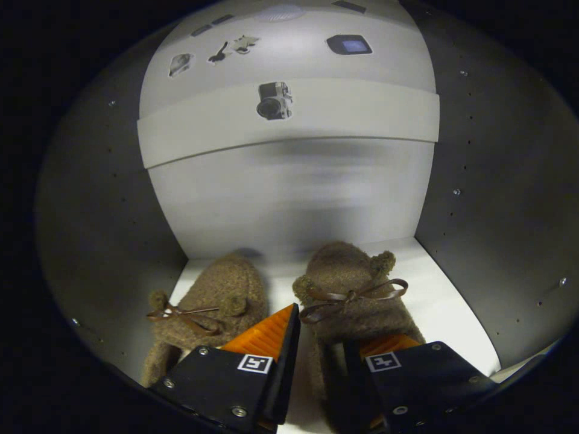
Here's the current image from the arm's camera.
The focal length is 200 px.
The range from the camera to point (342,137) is 171 mm.
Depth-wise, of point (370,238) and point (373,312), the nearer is point (373,312).
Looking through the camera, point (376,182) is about 199 mm away.
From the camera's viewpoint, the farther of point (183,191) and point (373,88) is point (183,191).
